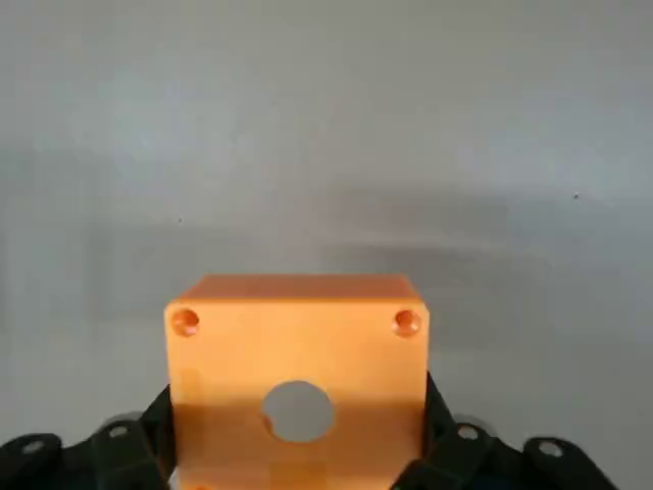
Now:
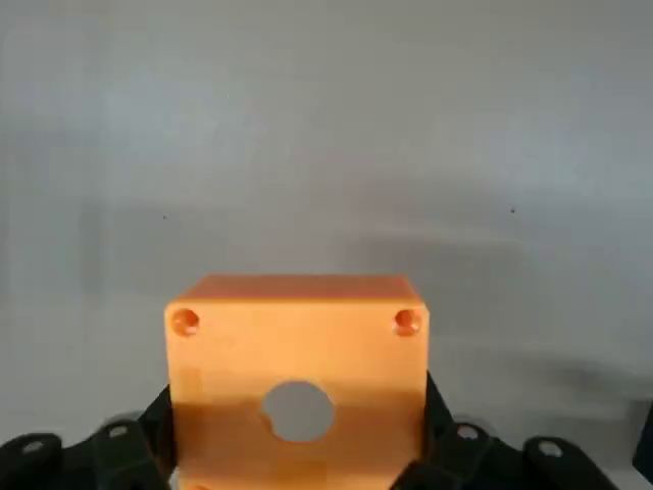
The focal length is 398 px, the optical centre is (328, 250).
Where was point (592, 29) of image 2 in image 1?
out of view
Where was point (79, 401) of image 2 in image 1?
[87, 433]
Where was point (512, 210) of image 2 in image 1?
[574, 196]
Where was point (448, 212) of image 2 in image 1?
[501, 202]
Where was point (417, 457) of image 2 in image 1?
on the gripper
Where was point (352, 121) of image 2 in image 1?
[389, 102]
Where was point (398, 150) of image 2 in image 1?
[442, 133]
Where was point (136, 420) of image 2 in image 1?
on the gripper
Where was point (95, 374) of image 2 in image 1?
[105, 401]
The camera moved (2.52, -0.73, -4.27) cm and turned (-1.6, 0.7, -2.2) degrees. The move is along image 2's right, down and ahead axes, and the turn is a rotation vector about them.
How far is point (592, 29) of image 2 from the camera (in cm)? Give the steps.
In image 1: out of view, so can't triangulate
Depth ≈ 31.3 cm
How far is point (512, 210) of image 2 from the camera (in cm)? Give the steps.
In image 1: (574, 196)
Lens distortion: small
Corrected for the turn = (574, 196) rotated by (1.6, -0.7, 2.2) degrees = (570, 194)
Shift in x = 570 - 512 = 58 px
Pixels from centre = 570 - 328 = 242 px
Depth = (focal length * move right - pixels from centre * move ahead) / shift = (398 * 2.52 - 242 * (-4.27)) / 58 = (1002.96 - (-1033.34)) / 58 = 2036.3 / 58 = 35.1 cm
